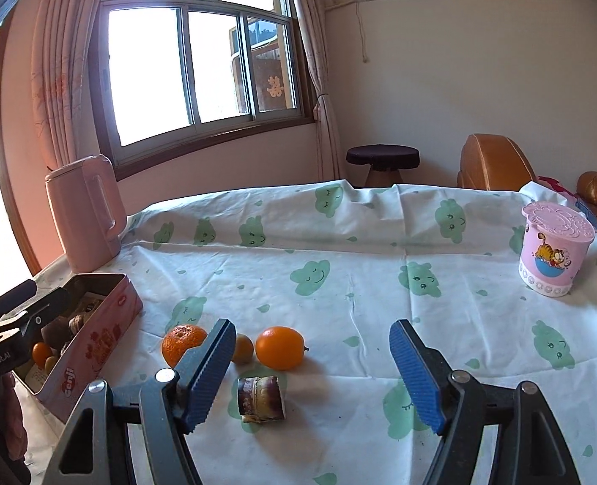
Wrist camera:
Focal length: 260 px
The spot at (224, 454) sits 12.9cm from the camera.
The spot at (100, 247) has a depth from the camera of 41.5cm.
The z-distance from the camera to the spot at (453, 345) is 17.9cm.
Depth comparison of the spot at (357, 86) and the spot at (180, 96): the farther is the spot at (357, 86).
